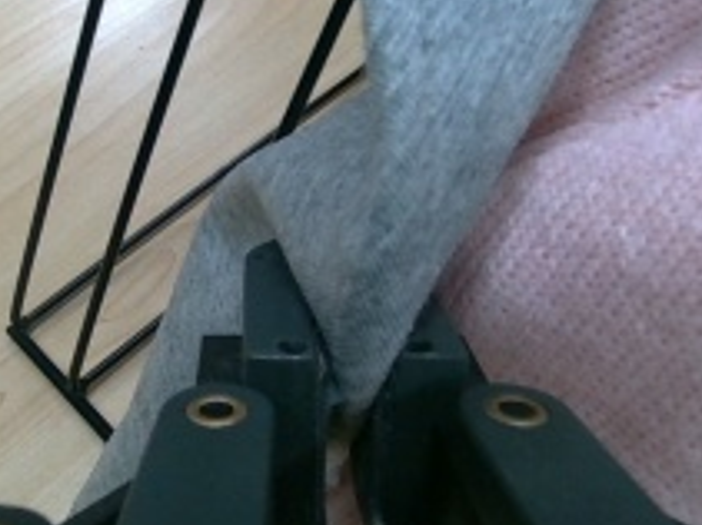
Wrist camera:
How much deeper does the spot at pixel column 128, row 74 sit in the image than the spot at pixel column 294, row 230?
20.2 centimeters
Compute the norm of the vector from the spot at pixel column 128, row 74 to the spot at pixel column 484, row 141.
24.8 centimeters
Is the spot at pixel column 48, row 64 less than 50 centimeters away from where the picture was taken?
yes
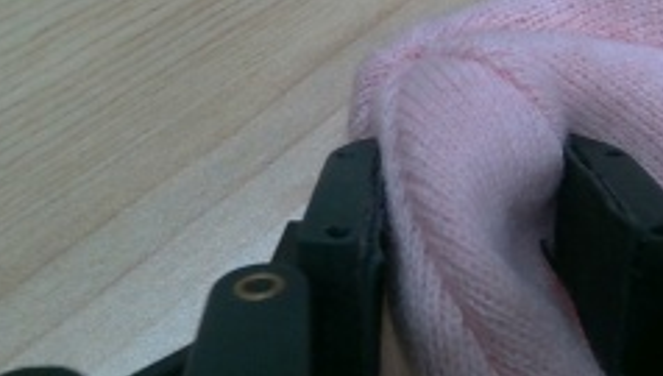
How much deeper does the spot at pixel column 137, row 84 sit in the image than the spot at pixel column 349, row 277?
6.3 centimeters
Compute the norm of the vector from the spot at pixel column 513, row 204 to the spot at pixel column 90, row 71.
9.7 centimeters
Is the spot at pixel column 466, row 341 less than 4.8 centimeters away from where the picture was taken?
no
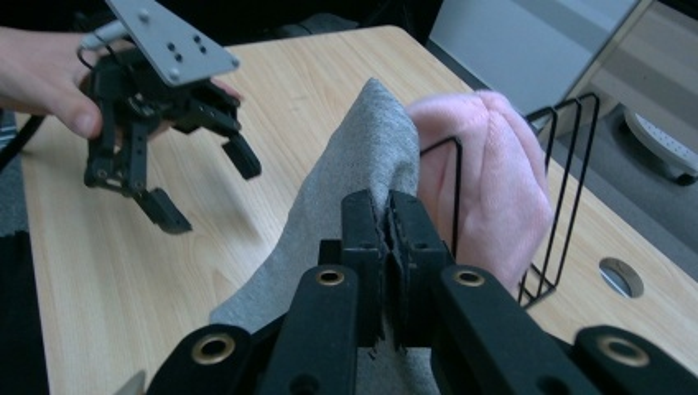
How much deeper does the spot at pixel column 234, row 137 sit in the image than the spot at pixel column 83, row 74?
6.9 centimeters
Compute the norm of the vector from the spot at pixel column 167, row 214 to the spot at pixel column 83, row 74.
10.9 centimeters
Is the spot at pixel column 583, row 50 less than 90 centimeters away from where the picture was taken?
no
